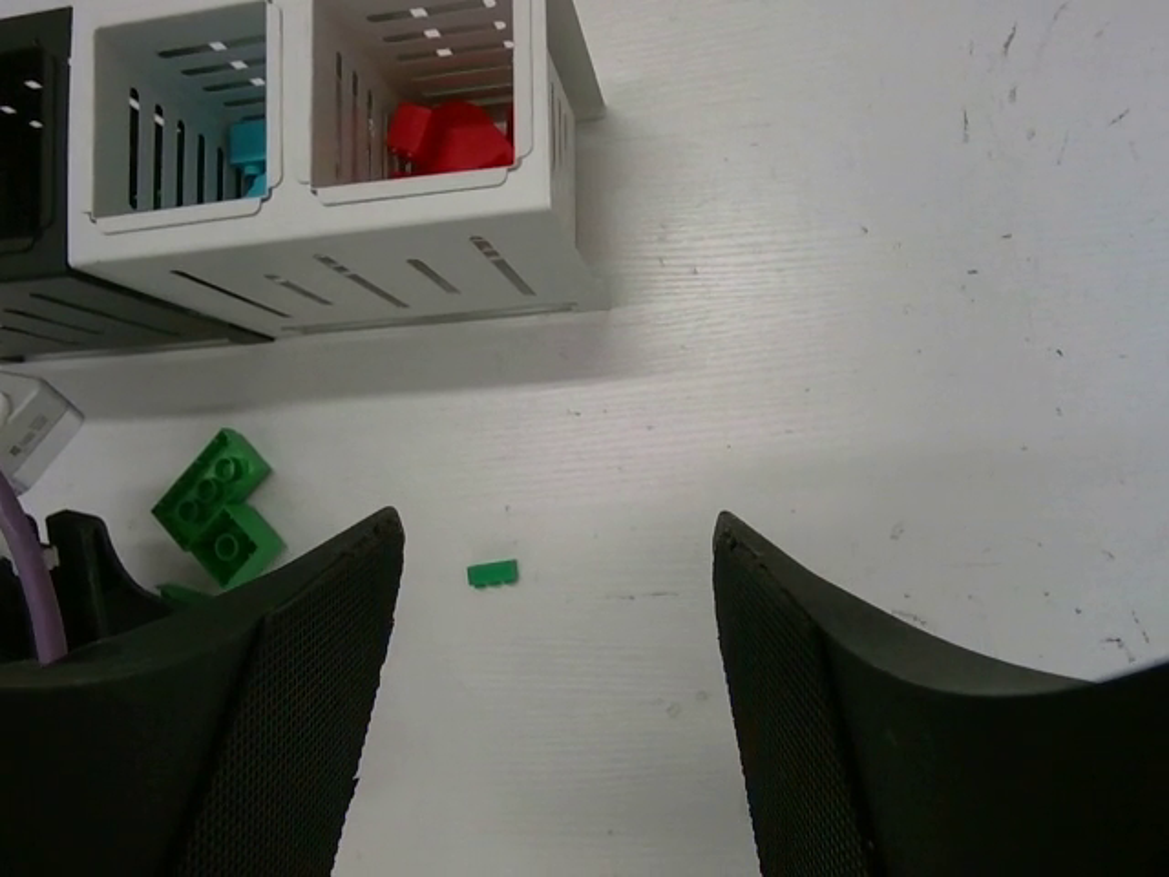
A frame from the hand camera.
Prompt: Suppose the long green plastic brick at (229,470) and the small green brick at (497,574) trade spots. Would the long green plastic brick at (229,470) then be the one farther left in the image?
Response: No.

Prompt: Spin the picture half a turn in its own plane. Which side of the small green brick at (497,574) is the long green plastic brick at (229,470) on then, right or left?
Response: Right.

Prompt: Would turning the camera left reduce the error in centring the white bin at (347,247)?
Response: Yes.

